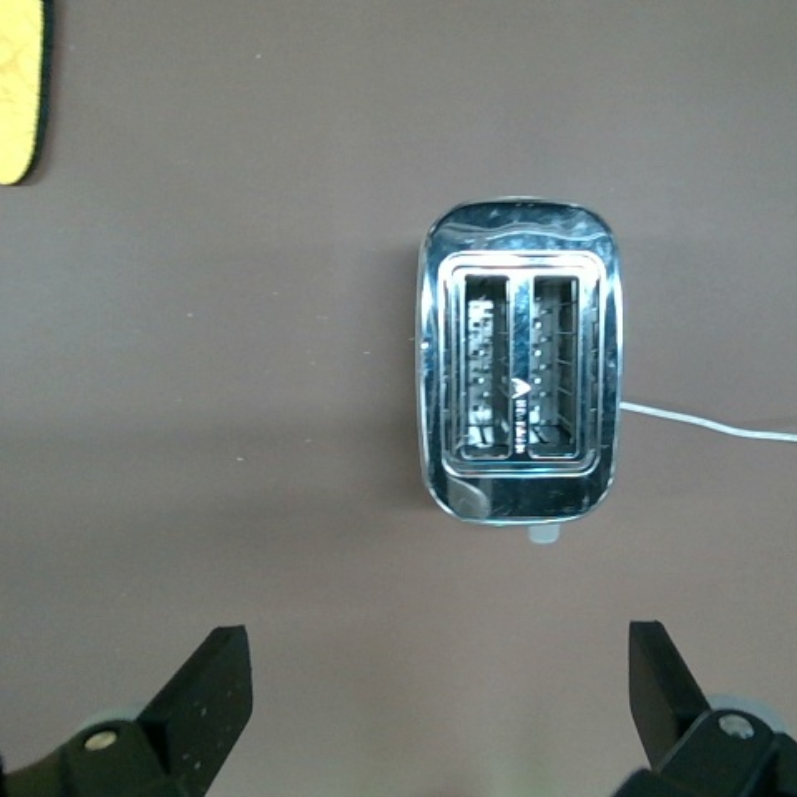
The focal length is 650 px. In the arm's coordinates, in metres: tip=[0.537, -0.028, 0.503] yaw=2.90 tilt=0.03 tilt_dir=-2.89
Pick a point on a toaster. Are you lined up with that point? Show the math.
Toaster: at (520, 386)
Going straight down, the gripper lands at: (451, 436)
Gap right in the image ~ 0.053 m
Gap up in the image ~ 0.038 m
Image right, in the arm's axes = (cos(yaw), sin(yaw)) = (cos(2.90), sin(2.90)) = (-0.971, 0.239)
Image up, in the arm's axes = (-sin(yaw), cos(yaw)) = (-0.239, -0.971)
Move = gap right * image right + gap up * image up = 0.053 * (-0.971, 0.239) + 0.038 * (-0.239, -0.971) = (-0.061, -0.024) m
Target = tip + move = (0.537, -0.028) + (-0.061, -0.024) = (0.476, -0.052) m
Length of the move = sqrt((-0.061)**2 + (-0.024)**2) = 0.066 m
Lined up (within 0.02 m)? 0.066 >= 0.02, so no
